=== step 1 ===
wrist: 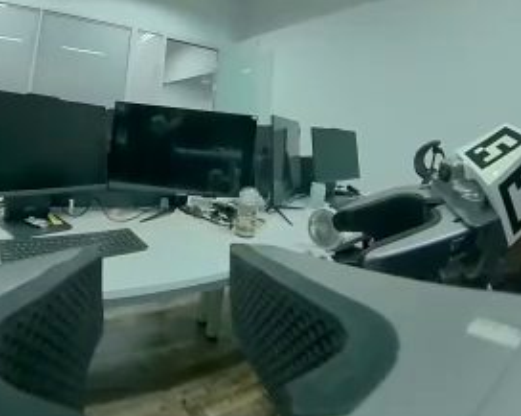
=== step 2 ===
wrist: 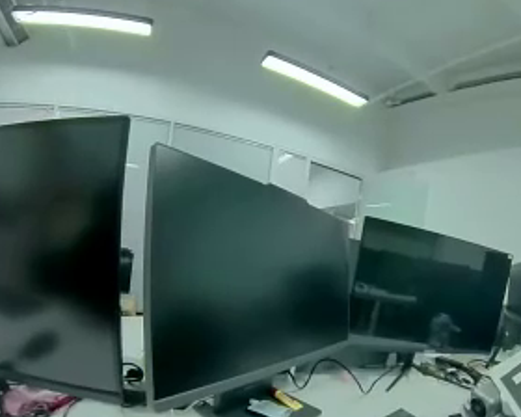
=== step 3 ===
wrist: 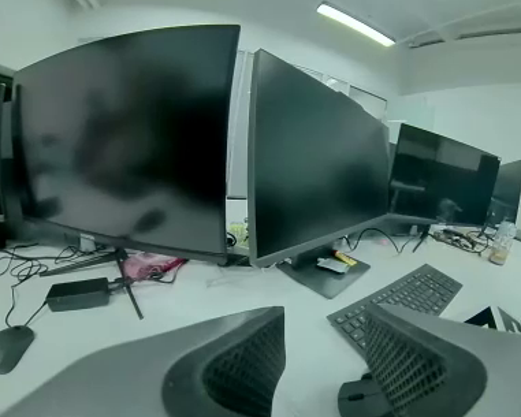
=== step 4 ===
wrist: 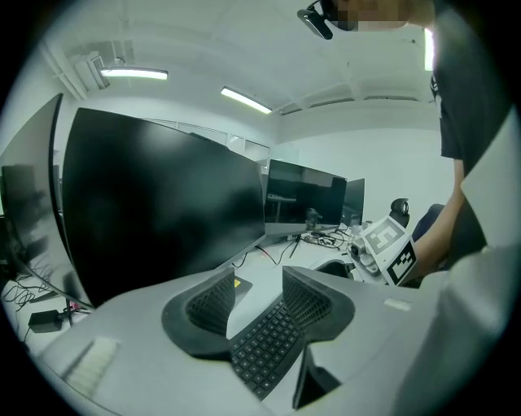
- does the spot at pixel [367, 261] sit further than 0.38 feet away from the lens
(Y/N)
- Y
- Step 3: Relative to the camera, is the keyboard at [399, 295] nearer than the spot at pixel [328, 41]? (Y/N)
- Y
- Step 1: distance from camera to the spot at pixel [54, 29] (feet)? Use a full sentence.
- In camera coordinates, the spot at pixel [54, 29] has a depth of 7.6 feet.
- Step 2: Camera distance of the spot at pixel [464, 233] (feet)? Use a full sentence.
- The scene depth at the spot at pixel [464, 233] is 9.0 feet.
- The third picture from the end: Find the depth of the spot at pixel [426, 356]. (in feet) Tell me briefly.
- The spot at pixel [426, 356] sits 2.9 feet from the camera.
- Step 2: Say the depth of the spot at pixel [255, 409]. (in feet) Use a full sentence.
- The estimated depth of the spot at pixel [255, 409] from the camera is 1.5 feet.
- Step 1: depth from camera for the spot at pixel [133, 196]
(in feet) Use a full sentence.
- From where the picture was taken, the spot at pixel [133, 196] is about 3.9 feet away.
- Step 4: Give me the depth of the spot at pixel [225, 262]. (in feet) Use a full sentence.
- Along the camera's viewing axis, the spot at pixel [225, 262] is 1.0 feet out.
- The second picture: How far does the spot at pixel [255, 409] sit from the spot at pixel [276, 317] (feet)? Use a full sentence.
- Between the spot at pixel [276, 317] and the spot at pixel [255, 409], the distance is 0.7 feet.
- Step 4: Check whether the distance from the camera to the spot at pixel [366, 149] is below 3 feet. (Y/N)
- N
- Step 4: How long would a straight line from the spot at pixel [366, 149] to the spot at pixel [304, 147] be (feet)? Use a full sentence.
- From the spot at pixel [366, 149] to the spot at pixel [304, 147] it is 5.2 feet.
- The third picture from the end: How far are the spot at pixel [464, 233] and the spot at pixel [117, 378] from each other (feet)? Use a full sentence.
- In the real scene, the spot at pixel [464, 233] and the spot at pixel [117, 378] are separated by 11.3 feet, point to point.
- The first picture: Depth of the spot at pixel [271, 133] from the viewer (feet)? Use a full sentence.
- From the lens, the spot at pixel [271, 133] is about 3.8 feet away.
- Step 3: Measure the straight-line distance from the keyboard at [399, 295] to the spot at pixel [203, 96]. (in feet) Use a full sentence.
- In the real scene, the keyboard at [399, 295] and the spot at pixel [203, 96] are separated by 1.7 feet, point to point.
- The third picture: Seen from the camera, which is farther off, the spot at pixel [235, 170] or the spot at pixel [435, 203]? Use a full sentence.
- Of the spot at pixel [235, 170] and the spot at pixel [435, 203], the one farther from the camera is the spot at pixel [235, 170].
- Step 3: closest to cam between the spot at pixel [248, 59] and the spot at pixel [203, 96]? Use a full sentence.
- Comparing how far the spot at pixel [248, 59] and the spot at pixel [203, 96] are from the camera, the nearer is the spot at pixel [203, 96].
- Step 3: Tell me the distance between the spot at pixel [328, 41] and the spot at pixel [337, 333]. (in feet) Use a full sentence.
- The segment joining the spot at pixel [328, 41] and the spot at pixel [337, 333] has a length of 12.4 feet.
